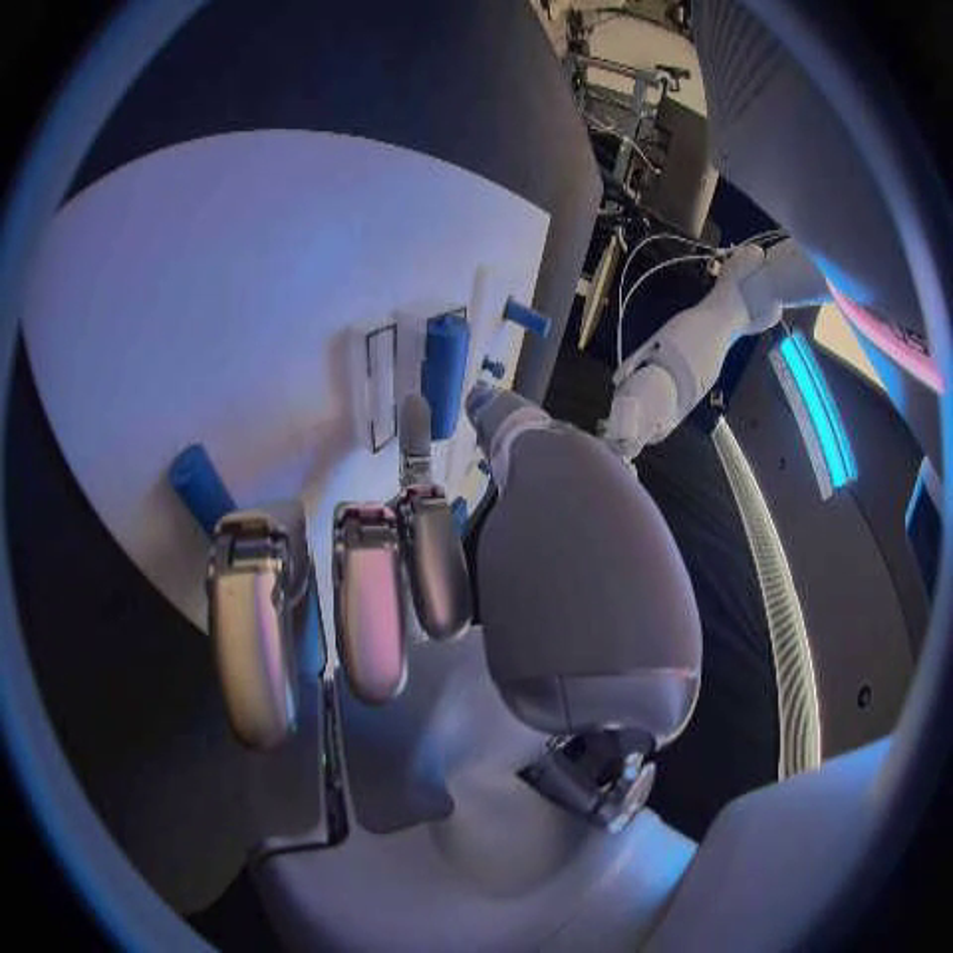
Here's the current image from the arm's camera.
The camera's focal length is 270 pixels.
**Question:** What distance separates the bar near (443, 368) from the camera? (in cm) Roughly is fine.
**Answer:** 14 centimeters.

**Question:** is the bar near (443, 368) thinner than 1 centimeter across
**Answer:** No.

